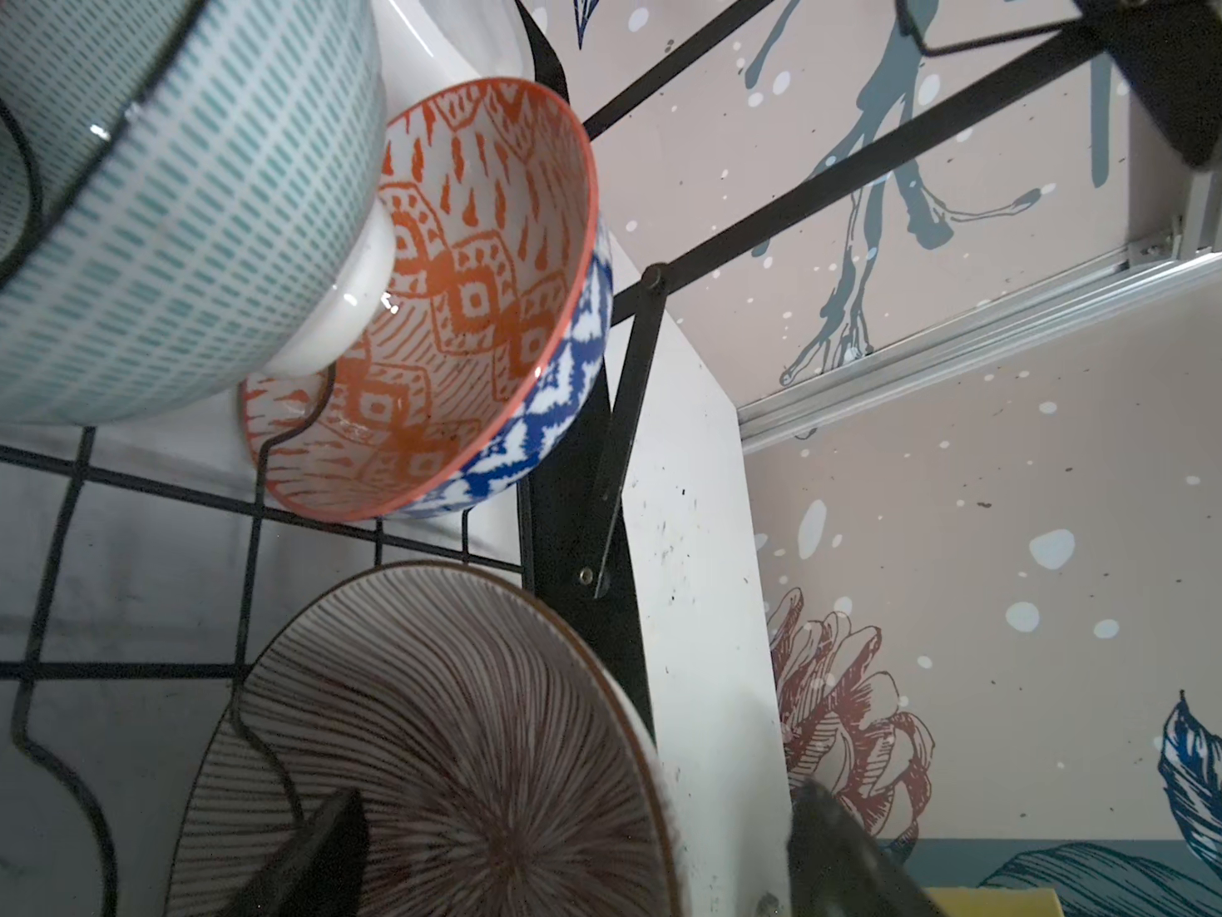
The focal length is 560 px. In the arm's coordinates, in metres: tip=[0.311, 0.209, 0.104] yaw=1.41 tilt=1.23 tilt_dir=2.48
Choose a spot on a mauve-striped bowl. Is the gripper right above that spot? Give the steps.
Mauve-striped bowl: pixel (460, 743)
Spot straight below the gripper: (574, 812)
Error right in the picture ≈ 0.016 m, after correcting for the viewing angle (in raw pixels, the point is left of the landing spot)
Error up in the picture ≈ 0.015 m
Picture right, in the arm's axes = (cos(yaw), sin(yaw)) = (cos(1.41), sin(1.41)) = (0.160, 0.987)
Picture up, in the arm's axes = (-sin(yaw), cos(yaw)) = (-0.987, 0.160)
Move = error right · picture right + error up · picture up = 0.016 · (0.160, 0.987) + 0.015 · (-0.987, 0.160) = (-0.012, 0.018) m
New position = tip + move = (0.311, 0.209) + (-0.012, 0.018) = (0.299, 0.227) m
Distance to move = √((-0.012)² + 0.018²) = 0.022 m
Lined up (within 0.02 m)? 0.022 ≥ 0.02, so no
